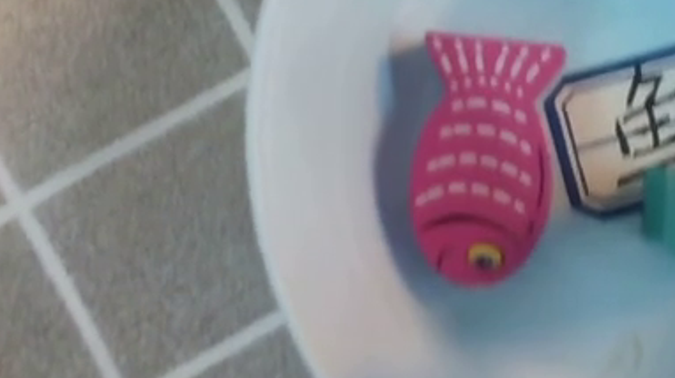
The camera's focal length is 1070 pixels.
Q1. The pink striped fish would fall on which page of a book spread, left or right, if the image is printed mirrored?
1: right
2: left
A1. 2: left

Q2. Turn this picture through a full turn: is the pink striped fish then on the left or right of it?
1: right
2: left
A2. 1: right

